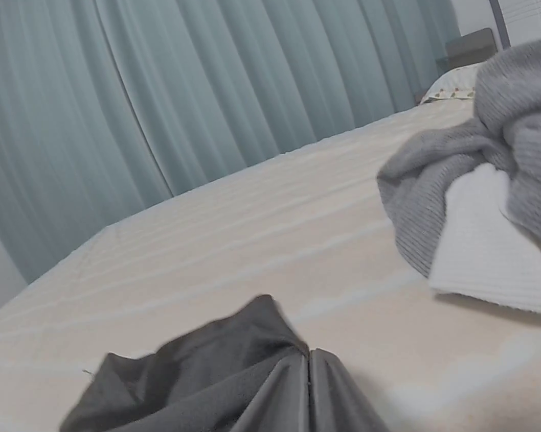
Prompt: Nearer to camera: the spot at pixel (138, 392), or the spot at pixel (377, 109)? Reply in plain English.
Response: That's the spot at pixel (138, 392).

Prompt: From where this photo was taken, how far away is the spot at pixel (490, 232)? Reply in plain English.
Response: Depth: 9.9 centimetres.

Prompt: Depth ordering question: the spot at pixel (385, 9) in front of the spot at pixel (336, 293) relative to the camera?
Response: No.

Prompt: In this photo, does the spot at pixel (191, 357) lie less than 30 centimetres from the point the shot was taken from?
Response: Yes.

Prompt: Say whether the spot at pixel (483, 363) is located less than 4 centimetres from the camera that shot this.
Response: No.

